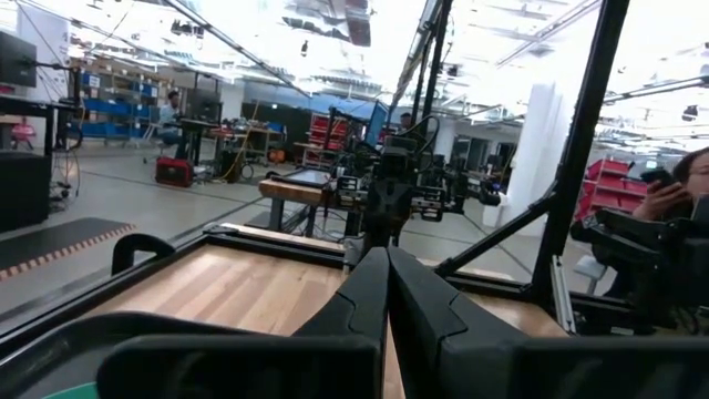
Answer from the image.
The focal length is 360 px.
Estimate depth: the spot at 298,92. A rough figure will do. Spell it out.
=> Five hundred seventy-four centimetres
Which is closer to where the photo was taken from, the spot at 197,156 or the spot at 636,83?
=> The spot at 636,83
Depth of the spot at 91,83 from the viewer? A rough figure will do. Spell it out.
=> Five hundred eight centimetres
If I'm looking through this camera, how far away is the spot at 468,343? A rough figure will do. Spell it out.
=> Five centimetres
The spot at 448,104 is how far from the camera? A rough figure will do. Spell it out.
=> Five hundred thirty-two centimetres
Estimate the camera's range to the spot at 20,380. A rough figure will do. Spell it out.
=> Thirty-three centimetres
